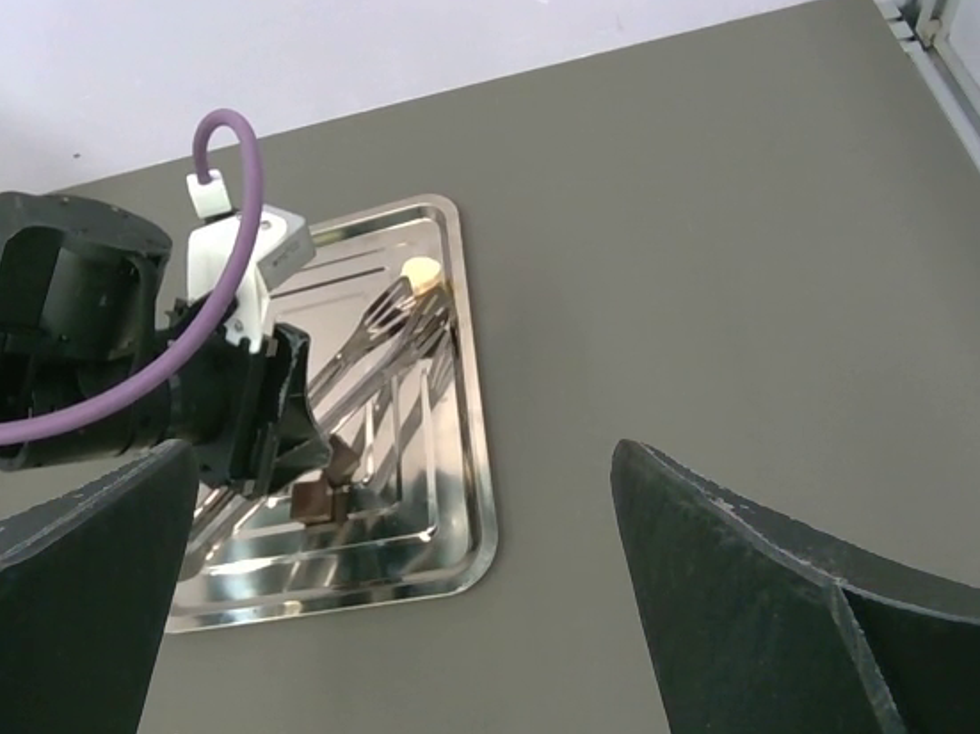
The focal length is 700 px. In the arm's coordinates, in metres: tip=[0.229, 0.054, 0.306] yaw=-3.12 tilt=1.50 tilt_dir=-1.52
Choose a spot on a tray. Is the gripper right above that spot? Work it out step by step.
Tray: pixel (417, 535)
Where the gripper would land: (573, 700)
Error right in the picture ≈ -0.089 m
Error up in the picture ≈ 0.104 m
Picture right, in the arm's axes = (cos(yaw), sin(yaw)) = (cos(-3.12), sin(-3.12)) = (-1.000, -0.022)
Picture up, in the arm's axes = (-sin(yaw), cos(yaw)) = (0.022, -1.000)
Move = error right * picture right + error up * picture up = -0.089 * (-1.000, -0.022) + 0.104 * (0.022, -1.000) = (0.091, -0.102) m
Goal = tip + move = (0.229, 0.054) + (0.091, -0.102) = (0.320, -0.048) m
Length of the move = sqrt(0.091^2 + (-0.102)^2) = 0.137 m
Lined up (within 0.02 m)? 0.137 >= 0.02, so no
